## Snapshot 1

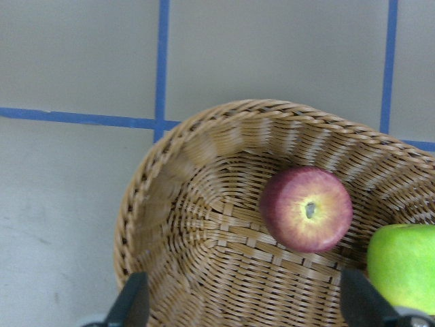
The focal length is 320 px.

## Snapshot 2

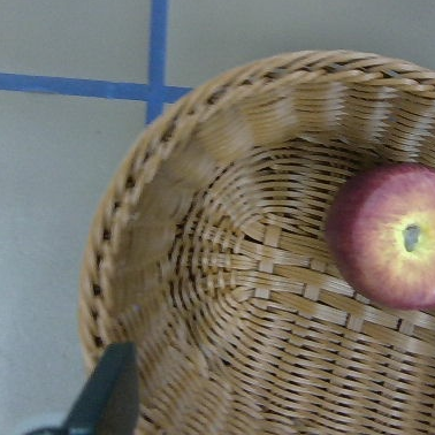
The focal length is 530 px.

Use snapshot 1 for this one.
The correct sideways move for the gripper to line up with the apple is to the right.
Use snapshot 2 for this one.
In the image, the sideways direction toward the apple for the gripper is right.
